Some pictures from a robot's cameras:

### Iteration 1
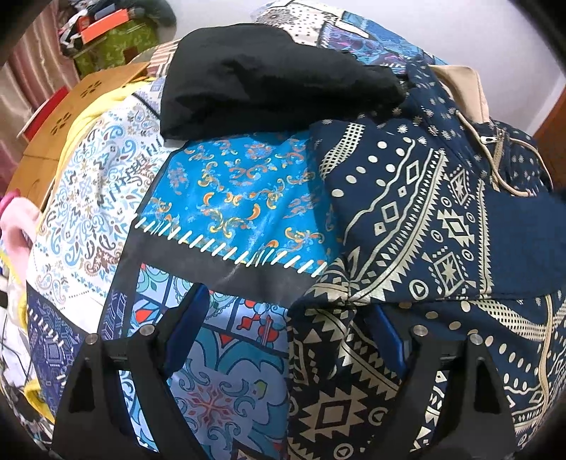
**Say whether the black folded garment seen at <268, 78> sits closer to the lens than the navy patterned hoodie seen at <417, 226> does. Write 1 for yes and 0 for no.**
0

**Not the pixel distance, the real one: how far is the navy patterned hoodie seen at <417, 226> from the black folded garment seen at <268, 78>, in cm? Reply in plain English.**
Straight-line distance, the navy patterned hoodie seen at <417, 226> to the black folded garment seen at <268, 78>: 17.1 centimetres.

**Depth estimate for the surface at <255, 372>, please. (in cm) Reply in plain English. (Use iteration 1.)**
The z-distance from the camera to the surface at <255, 372> is 11.7 centimetres.


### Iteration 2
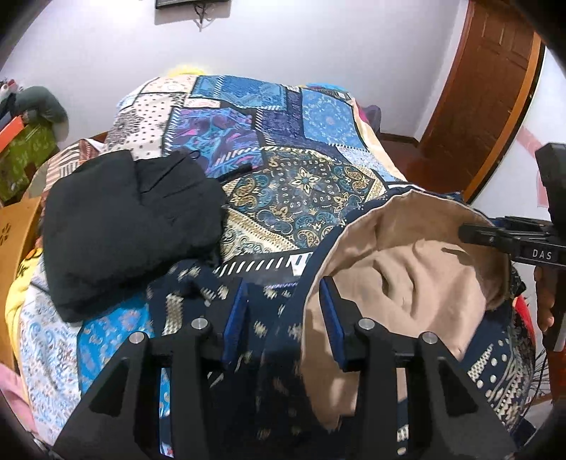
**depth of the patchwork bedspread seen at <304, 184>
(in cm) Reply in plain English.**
From where the picture was taken, the patchwork bedspread seen at <304, 184> is about 26.8 centimetres away.

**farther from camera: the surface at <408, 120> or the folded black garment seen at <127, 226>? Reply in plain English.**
Seen from the camera, of the surface at <408, 120> and the folded black garment seen at <127, 226> the further one is the surface at <408, 120>.

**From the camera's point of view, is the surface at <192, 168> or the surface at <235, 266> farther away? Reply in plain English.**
Comparing how far the surface at <235, 266> and the surface at <192, 168> are from the camera, the farther is the surface at <192, 168>.

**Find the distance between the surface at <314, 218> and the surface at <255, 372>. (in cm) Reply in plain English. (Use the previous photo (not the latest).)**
Measured point to point, the surface at <314, 218> and the surface at <255, 372> are 12.2 centimetres apart.

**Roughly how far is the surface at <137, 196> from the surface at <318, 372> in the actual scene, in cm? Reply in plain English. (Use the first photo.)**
The vector from the surface at <137, 196> to the surface at <318, 372> has a length of 20.7 centimetres.

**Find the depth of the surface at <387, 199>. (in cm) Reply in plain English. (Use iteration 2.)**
The estimated depth of the surface at <387, 199> from the camera is 13.8 centimetres.

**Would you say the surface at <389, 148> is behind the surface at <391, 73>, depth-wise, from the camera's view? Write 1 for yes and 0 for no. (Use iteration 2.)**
1

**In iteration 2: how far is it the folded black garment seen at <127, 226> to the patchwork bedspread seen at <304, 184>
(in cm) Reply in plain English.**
Measured point to point, the folded black garment seen at <127, 226> and the patchwork bedspread seen at <304, 184> are 21.0 centimetres apart.

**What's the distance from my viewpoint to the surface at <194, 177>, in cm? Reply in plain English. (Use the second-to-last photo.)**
Along the camera's viewing axis, the surface at <194, 177> is 19.0 centimetres out.

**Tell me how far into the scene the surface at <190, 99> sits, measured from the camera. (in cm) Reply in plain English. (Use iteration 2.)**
The surface at <190, 99> is at a depth of 41.3 centimetres.

